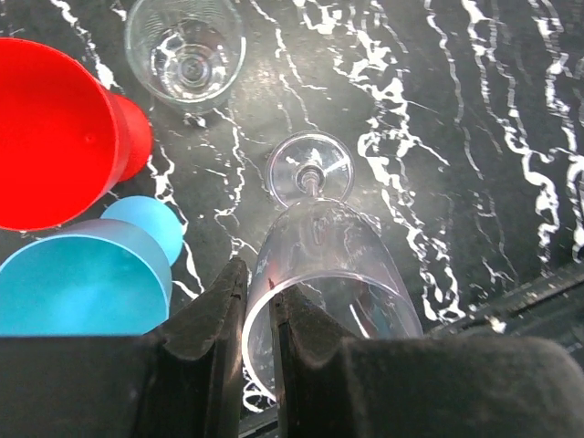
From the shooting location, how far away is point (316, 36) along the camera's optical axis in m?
0.341

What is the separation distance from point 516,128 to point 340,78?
182 millimetres

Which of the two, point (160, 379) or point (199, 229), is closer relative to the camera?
point (160, 379)

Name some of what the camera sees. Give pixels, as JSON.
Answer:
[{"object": "small clear glass", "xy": [186, 55]}, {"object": "clear wine glass", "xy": [331, 246]}, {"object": "blue glass", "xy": [76, 283]}, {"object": "red glass", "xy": [12, 127]}]

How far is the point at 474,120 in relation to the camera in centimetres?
38.3

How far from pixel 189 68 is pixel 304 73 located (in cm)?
9.8

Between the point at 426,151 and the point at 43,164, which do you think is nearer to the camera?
the point at 43,164

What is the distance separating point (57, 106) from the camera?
232 mm

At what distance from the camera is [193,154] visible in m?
0.338

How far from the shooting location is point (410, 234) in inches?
15.43

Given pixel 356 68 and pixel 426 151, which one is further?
pixel 426 151

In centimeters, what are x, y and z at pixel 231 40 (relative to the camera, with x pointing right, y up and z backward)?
(-4.9, 14.2, -31.1)

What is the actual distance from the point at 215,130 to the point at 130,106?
0.072 m

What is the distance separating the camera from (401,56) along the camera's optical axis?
0.358 metres

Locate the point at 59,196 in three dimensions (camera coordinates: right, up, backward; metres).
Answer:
(-0.128, 0.012, -0.208)

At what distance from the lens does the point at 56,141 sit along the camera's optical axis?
0.246 meters

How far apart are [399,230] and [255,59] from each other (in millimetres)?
206

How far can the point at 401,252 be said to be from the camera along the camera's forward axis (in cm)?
39.4
